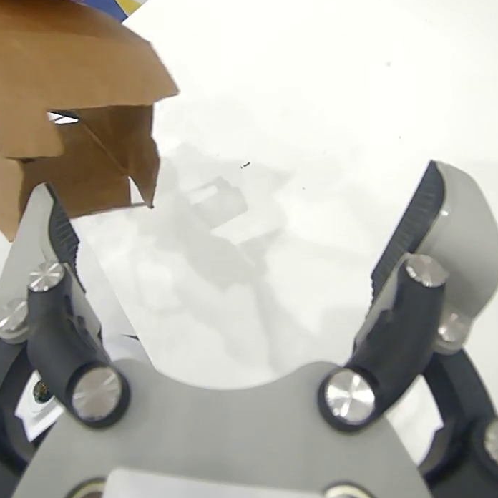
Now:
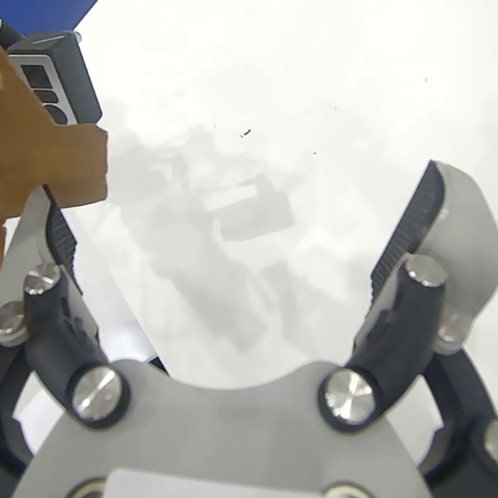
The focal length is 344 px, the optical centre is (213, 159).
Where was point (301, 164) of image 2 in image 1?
[294, 195]
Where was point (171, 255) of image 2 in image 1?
[169, 266]
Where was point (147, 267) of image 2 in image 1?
[146, 275]
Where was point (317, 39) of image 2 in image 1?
[314, 91]
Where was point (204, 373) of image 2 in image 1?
[194, 374]
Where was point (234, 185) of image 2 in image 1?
[233, 208]
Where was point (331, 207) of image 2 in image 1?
[317, 235]
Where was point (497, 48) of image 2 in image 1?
[461, 116]
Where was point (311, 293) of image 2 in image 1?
[295, 307]
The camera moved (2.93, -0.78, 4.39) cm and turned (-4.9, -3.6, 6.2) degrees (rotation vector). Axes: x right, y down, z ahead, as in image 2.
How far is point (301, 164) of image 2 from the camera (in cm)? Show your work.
Match in image 1: (294, 195)
Lens distortion: small
With the camera's turn undone = (294, 195) rotated by (4.9, 3.6, -6.2) degrees = (319, 156)
Disparity in x = 319 - 301 = 18 px
Pixels from centre = 319 - 213 = 106 px
Depth = (focal length * move right - pixels from centre * move ahead) / disparity = (344 * 2.93 - 106 * 4.39) / 18 = (1007.92 - 465.34) / 18 = 542.58 / 18 = 30.1 cm
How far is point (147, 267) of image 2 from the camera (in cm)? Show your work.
Match in image 1: (146, 275)
Lens distortion: small
With the camera's turn undone = (146, 275) rotated by (4.9, 3.6, -6.2) degrees = (180, 247)
Disparity in x = 180 - 147 = 33 px
Pixels from centre = 180 - 213 = -33 px
Depth = (focal length * move right - pixels from centre * move ahead) / disparity = (344 * 2.93 - (-33) * 4.39) / 33 = (1007.92 - (-144.87)) / 33 = 1152.79 / 33 = 34.9 cm
